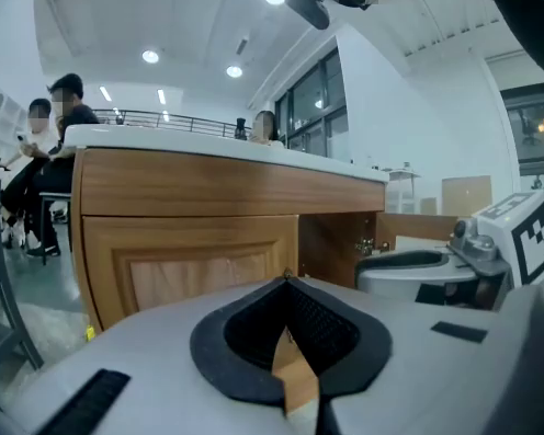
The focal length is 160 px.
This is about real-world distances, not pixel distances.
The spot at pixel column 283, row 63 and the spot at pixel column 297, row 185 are 5.6 meters apart.
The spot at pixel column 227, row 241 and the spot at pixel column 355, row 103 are 3.4 meters apart.
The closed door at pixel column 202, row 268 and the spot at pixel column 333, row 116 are 4.2 meters apart.
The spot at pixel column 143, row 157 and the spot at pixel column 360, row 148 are 3.1 meters apart.
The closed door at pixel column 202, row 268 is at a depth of 0.2 meters.
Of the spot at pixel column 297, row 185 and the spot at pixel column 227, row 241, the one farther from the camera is the spot at pixel column 297, row 185.
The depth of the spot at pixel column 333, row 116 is 3.2 meters.
